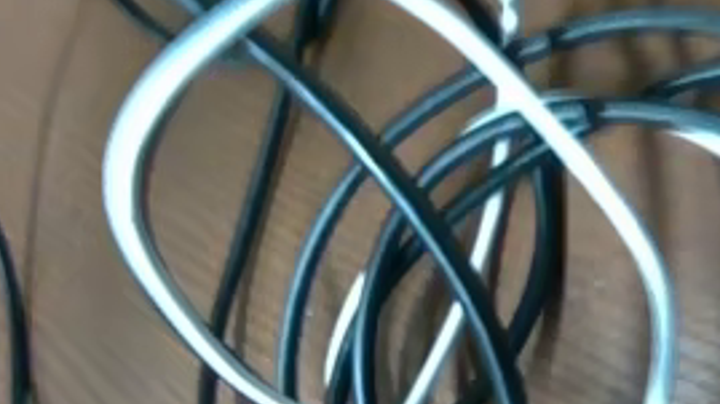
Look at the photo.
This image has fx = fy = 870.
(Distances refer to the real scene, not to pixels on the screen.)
Measure the straight-line distance from the point at (287, 36) to the point at (202, 153). No need to be exact.
Answer: 43 mm.
Measure the straight-line distance from the point at (667, 191) to the point at (223, 185). No need to be exact.
Answer: 130 mm.
Measure the straight-line distance from the point at (28, 172) to the point at (143, 303). No need to be exact.
Answer: 87 mm.
camera to the point at (667, 191) distance pls
No need to be exact.
Answer: 150 mm.
i need the depth for the point at (287, 36)
No need to be exact.
Answer: 235 mm.
Check whether the distance from the camera to the point at (202, 153) is below 600 mm.
Answer: Yes.
